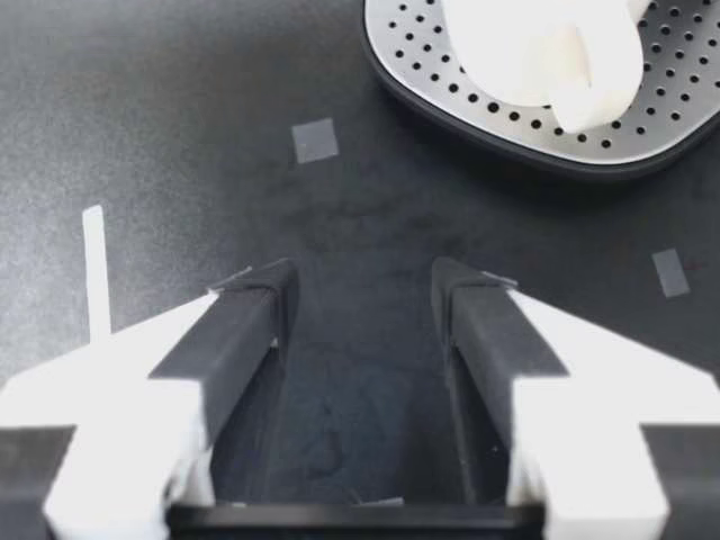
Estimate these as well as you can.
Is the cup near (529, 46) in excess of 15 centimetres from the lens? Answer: yep
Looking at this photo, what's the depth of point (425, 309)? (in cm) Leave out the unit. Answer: 30
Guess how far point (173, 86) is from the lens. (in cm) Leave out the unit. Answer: 34
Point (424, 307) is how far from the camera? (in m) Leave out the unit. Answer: 0.30
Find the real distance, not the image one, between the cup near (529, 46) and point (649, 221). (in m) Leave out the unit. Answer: 0.11
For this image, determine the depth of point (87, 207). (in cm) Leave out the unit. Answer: 33
